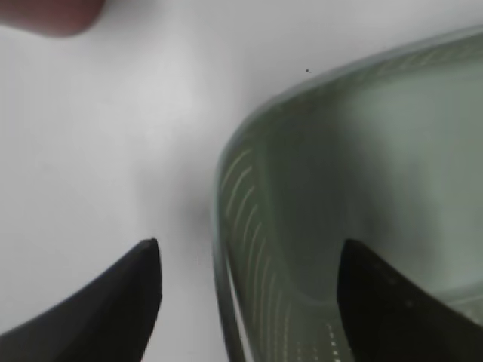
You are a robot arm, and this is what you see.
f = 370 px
Align with the red can: left or right? left
How far do you have to raise or lower the gripper, in its own frame, to point straight at the red can? Looks like 7.5 centimeters up.
How far is it, along the gripper's heading, from the fingertips to the red can? Looks like 5.1 centimeters.
